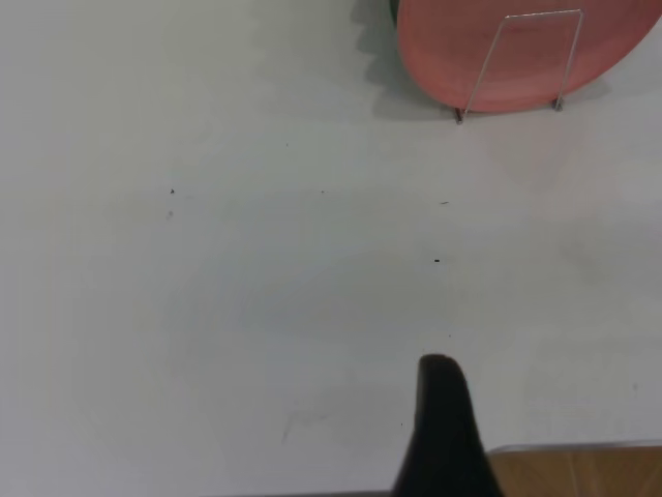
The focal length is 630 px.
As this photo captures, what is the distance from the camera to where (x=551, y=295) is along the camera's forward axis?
461mm

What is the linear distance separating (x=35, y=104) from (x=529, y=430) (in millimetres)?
473

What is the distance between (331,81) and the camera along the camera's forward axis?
0.56m

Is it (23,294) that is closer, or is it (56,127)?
(23,294)

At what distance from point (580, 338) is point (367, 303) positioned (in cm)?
15.1

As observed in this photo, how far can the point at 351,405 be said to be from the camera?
42.8cm

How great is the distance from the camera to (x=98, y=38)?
0.58 meters

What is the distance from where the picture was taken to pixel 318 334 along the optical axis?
45.0 centimetres

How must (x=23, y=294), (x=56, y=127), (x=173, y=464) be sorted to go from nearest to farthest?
(x=173, y=464)
(x=23, y=294)
(x=56, y=127)

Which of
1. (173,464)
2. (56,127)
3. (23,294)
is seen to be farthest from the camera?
(56,127)

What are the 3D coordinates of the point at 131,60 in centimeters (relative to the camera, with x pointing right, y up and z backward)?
(-18.3, 17.4, -56.8)

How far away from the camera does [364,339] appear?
448 mm

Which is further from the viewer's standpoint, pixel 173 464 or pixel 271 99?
pixel 271 99

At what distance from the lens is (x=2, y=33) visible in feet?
1.92

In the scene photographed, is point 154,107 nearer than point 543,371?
No

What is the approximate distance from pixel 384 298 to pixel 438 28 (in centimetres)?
20.3

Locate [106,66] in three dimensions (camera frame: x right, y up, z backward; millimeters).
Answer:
(-205, 167, -565)

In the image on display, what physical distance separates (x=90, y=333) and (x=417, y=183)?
0.27 meters

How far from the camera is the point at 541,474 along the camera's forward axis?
40.8 centimetres

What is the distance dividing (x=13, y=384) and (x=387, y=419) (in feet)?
0.84

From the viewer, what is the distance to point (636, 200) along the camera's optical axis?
496mm

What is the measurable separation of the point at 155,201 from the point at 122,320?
0.330 feet

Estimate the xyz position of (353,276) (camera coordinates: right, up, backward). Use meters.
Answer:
(0.011, -0.016, -0.470)
